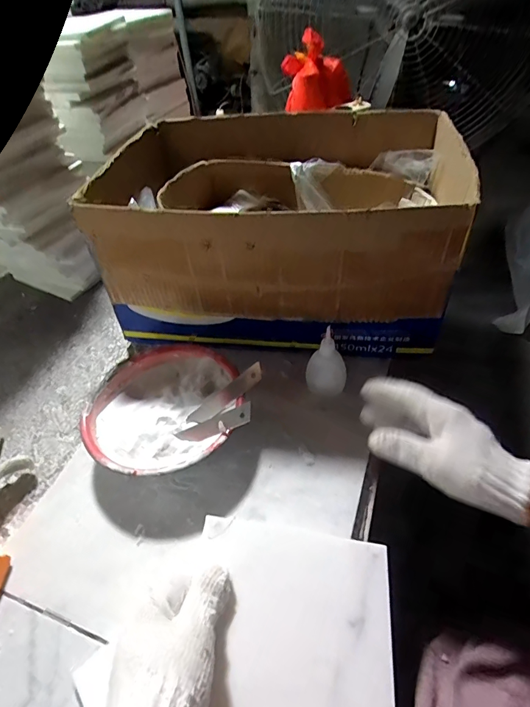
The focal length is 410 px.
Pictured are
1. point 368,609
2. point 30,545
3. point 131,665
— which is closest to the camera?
point 131,665

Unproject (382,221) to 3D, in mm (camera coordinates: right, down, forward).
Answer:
(110, -123, 385)

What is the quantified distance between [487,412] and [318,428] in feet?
3.695

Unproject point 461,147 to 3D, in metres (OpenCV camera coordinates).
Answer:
(0.219, -0.230, 0.462)

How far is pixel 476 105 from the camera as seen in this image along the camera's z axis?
96.6 centimetres

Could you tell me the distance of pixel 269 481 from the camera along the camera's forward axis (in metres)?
0.419

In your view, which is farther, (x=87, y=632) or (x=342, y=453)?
(x=342, y=453)

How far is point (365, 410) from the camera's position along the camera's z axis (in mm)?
419

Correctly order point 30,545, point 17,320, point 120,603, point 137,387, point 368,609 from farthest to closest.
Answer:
point 17,320 → point 137,387 → point 30,545 → point 120,603 → point 368,609

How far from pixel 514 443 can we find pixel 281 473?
1143 millimetres

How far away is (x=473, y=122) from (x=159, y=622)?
3.924ft

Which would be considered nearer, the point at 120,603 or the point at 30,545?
the point at 120,603

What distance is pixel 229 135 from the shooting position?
61.7 centimetres

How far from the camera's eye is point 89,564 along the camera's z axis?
1.236ft

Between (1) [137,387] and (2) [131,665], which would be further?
(1) [137,387]

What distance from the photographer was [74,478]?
443mm

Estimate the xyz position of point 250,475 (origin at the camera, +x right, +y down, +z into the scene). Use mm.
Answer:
(-15, 126, 426)

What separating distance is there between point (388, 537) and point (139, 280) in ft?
3.345

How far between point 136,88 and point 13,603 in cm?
75.5

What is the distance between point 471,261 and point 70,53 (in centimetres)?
149.3

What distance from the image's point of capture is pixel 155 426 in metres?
0.430

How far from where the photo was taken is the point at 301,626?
1.006 feet

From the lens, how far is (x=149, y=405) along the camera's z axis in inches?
18.00
